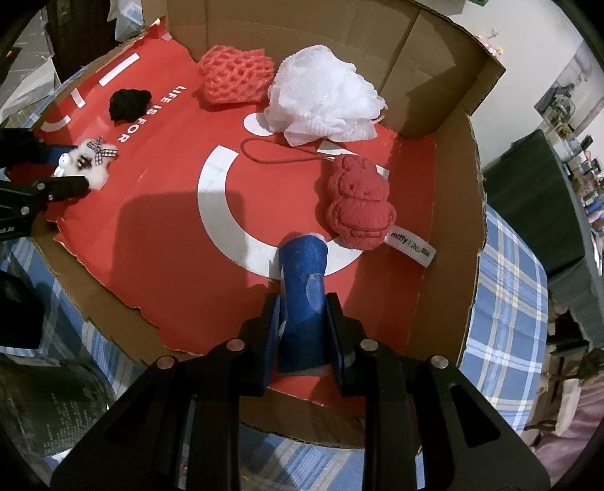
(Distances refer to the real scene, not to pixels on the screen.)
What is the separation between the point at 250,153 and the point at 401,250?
131 millimetres

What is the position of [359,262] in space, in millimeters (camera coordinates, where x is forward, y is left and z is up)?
(154, -41, -14)

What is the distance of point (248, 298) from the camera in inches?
5.23

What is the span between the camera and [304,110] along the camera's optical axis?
145mm

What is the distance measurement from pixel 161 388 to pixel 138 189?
0.15 m

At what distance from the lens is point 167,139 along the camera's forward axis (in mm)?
164

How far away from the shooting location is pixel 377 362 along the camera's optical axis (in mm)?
66

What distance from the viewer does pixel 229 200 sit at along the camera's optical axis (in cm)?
15.3

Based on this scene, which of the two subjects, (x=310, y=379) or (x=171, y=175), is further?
(x=171, y=175)

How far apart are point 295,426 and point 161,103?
0.952ft

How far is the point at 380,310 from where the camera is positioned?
5.28 inches

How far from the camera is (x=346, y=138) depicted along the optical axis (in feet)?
0.53

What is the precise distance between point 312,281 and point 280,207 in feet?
0.21

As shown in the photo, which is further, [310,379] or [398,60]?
[398,60]

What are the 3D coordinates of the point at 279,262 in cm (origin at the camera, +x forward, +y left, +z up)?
(13.5, 1.2, -1.2)

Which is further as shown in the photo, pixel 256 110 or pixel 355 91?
pixel 256 110

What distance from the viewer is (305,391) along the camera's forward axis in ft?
0.38

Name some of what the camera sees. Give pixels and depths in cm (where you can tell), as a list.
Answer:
- coral net ball (236,79)
- black tuft (128,103): 14.5 cm
- red knitted toy (358,204): 13.8 cm
- blue roll (304,279): 11.7 cm
- white mesh puff (324,94)
